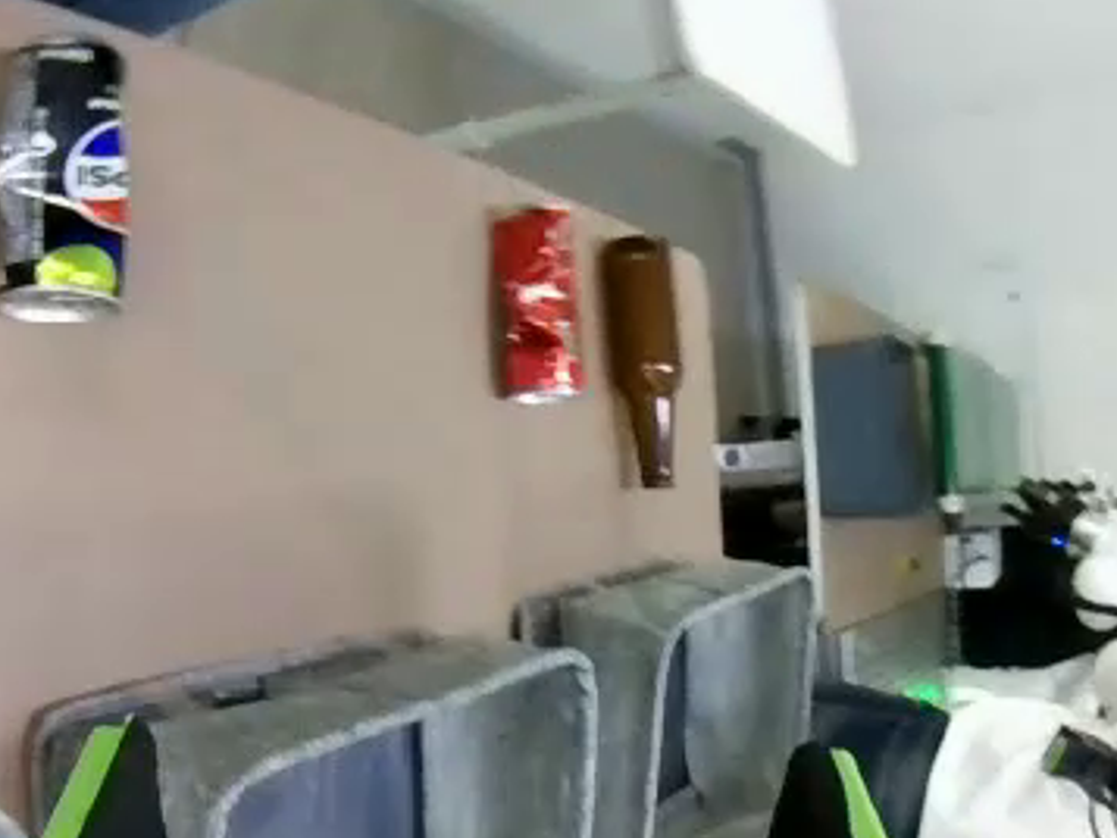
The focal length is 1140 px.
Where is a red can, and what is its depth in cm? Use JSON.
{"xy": [533, 304], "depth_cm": 71.8}
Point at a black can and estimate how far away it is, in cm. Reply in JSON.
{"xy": [54, 186], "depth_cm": 43.3}
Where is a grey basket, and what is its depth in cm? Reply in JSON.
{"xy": [661, 611], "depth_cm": 71.4}
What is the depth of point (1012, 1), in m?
2.444
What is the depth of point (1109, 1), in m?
2.331
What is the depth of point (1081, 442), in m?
2.856
